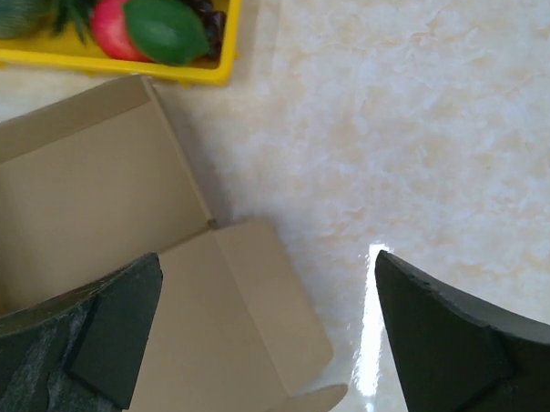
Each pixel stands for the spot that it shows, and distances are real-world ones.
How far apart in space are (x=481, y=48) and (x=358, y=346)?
388mm

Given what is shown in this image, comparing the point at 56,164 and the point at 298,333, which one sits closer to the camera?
the point at 298,333

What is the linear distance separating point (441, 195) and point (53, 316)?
421 mm

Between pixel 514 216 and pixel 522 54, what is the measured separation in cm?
19.5

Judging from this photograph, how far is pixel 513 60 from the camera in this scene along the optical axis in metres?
0.423

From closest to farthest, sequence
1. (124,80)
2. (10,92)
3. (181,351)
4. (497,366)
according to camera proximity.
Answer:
(497,366) < (181,351) < (124,80) < (10,92)

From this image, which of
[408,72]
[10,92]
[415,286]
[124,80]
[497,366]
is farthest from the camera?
[10,92]

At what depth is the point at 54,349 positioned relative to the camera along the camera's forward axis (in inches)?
2.92

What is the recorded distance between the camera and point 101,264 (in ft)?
1.419

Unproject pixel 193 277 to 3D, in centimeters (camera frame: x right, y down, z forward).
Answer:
(-8.0, 7.1, 34.9)

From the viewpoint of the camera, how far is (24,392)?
0.065 m

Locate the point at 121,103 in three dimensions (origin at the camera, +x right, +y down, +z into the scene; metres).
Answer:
(-0.186, -0.125, 0.432)

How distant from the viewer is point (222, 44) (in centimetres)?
40.6

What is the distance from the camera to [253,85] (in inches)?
17.54

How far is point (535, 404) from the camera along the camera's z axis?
0.199ft

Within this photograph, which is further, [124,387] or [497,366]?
[124,387]

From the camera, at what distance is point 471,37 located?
0.429m

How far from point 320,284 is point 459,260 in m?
0.164

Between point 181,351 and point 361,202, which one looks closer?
point 181,351

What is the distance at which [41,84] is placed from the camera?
0.468 m

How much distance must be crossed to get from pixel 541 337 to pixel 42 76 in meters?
0.572

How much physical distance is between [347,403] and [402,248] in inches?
7.60

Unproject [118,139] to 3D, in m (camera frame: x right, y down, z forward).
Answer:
(-0.196, -0.083, 0.447)
